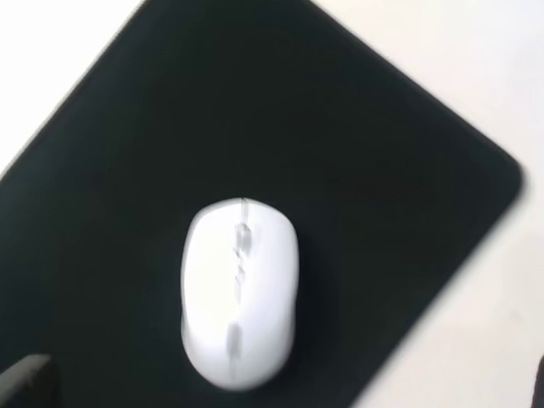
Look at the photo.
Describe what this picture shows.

A white computer mouse sits on a black mouse pad that lies at an angle on a pale surface.

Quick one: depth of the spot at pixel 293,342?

Roughly 0.357m

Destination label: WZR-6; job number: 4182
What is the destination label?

WZR-6

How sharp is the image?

It is somewhat blurry, and the bright areas look washed out.

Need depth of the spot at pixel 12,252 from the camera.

Roughly 0.352m

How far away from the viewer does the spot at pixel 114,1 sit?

Roughly 0.355m

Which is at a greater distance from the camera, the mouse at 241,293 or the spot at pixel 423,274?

The spot at pixel 423,274

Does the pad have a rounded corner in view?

Yes, on the right.

